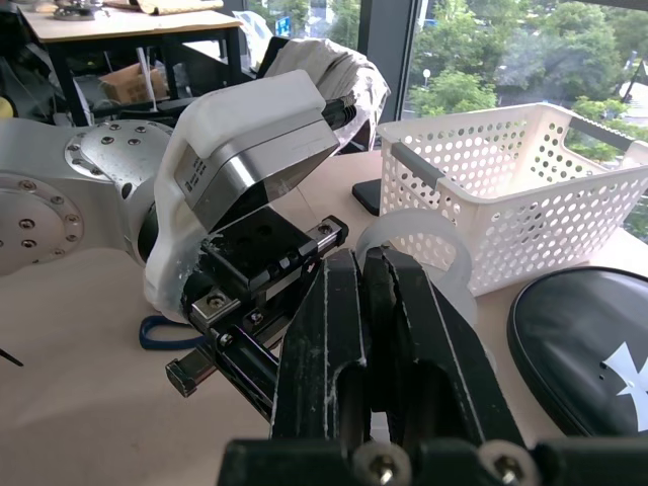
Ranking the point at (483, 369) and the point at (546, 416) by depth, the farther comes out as the point at (546, 416).
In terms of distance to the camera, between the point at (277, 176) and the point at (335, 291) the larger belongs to the point at (277, 176).
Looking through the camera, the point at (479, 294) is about 37.1 cm away.
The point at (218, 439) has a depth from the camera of 28.2 cm.
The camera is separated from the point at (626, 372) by 29.3 cm.
